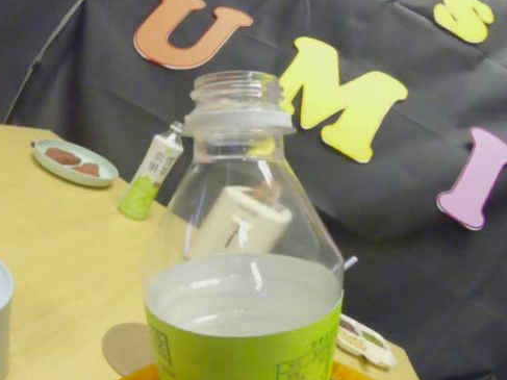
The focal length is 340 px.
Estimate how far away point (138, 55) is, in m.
0.814
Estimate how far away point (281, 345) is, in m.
0.086
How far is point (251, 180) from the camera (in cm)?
9.7
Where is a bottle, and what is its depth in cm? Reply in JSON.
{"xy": [244, 268], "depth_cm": 8.9}
